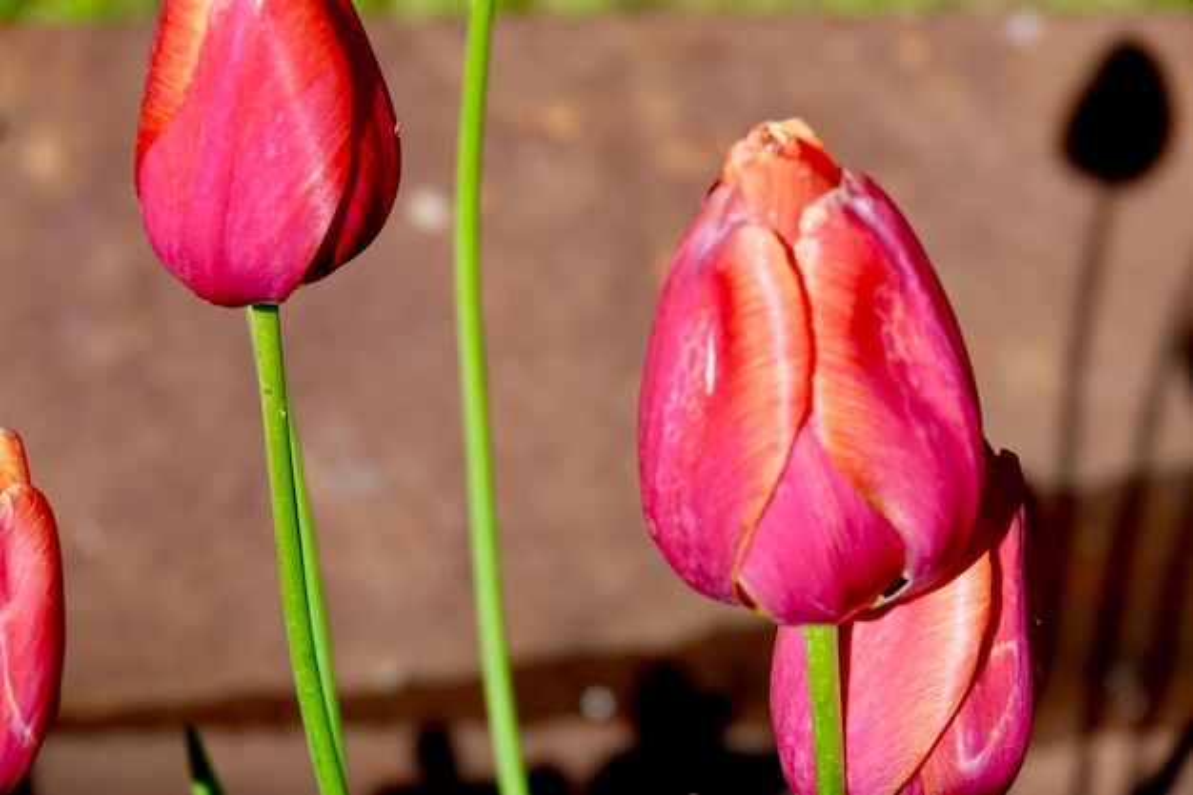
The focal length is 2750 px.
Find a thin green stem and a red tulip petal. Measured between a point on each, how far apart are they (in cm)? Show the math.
Thin green stem: pixel (317, 591), depth ≈ 44.2 cm
Red tulip petal: pixel (890, 376), depth ≈ 34.8 cm
Offset across the image ≈ 8.9 cm
Depth offset = 44.2 - 34.8 = 9.4 cm
Total distance = sqrt(offset across the image^2 + depth offset^2) = sqrt(8.9^2 + 9.4^2) = 12.9 cm
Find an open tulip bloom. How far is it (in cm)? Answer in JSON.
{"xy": [807, 395], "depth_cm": 34.7}
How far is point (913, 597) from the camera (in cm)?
37.2
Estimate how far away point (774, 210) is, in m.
0.347
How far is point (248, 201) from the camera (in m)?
0.372
